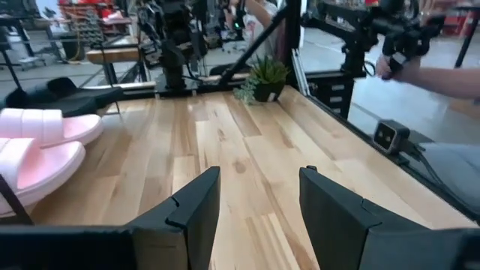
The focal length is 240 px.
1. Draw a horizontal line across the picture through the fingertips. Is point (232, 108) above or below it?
above
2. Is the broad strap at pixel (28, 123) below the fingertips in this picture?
no
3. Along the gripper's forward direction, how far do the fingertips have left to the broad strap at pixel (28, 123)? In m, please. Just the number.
0.234
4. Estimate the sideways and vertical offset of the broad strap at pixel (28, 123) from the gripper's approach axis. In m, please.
left 0.317, down 0.044
